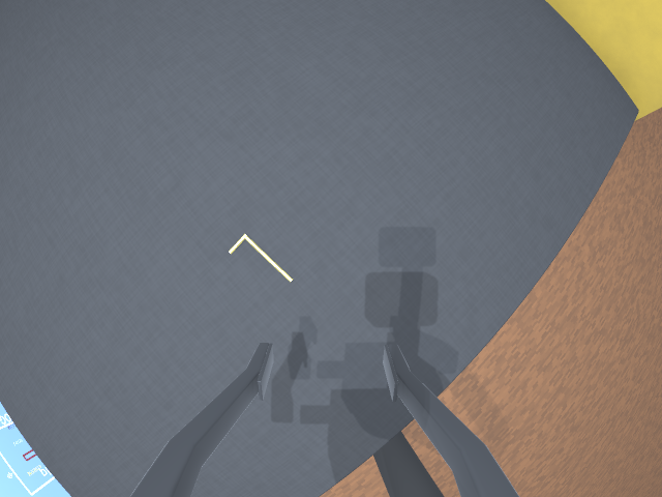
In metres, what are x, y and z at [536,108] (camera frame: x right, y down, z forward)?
(0.227, -0.155, 0.309)

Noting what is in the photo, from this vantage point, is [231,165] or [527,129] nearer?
[231,165]

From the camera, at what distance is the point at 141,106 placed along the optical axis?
0.280 metres

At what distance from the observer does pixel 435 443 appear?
0.117 m

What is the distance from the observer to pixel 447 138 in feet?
0.973

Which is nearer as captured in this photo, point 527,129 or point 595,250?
point 527,129

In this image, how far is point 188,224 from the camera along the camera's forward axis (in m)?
0.273

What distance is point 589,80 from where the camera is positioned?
32.3cm

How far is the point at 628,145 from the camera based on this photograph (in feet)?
4.312

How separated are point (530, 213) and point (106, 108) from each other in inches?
17.35

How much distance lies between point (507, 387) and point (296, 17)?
1.371m

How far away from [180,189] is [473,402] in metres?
1.263

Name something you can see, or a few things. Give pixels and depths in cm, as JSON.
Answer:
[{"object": "hex key", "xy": [262, 253], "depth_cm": 27.3}]

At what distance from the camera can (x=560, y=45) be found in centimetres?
32.5

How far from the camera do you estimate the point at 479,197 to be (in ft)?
0.962

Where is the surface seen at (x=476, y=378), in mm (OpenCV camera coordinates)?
(547, 488, 1144)

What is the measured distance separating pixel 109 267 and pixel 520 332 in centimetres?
134.7
